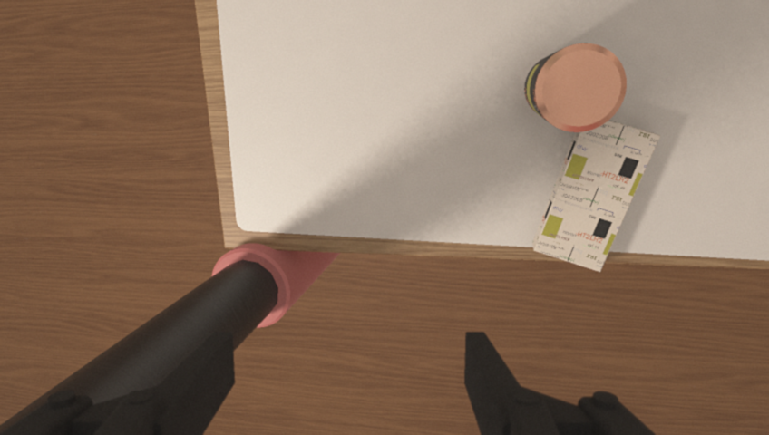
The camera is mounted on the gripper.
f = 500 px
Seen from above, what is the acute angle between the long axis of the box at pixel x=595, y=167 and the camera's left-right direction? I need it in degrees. 75
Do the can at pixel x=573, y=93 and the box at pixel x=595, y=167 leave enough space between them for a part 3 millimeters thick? yes
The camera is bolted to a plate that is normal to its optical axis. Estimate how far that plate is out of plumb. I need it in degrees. 71
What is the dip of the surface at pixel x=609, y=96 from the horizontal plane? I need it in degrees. 0
